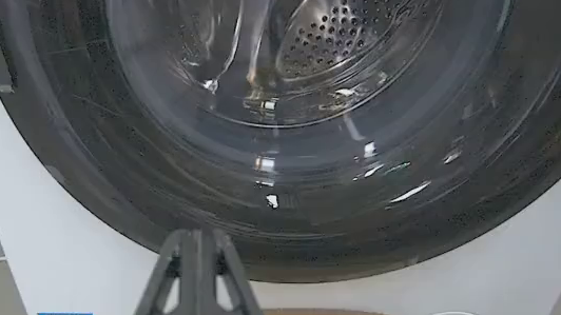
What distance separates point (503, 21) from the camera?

0.433 metres.

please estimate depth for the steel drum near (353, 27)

0.469 metres.

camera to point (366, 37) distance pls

0.474 metres.

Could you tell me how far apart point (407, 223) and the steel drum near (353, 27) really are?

0.176 metres.

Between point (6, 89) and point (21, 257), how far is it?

0.221 metres.

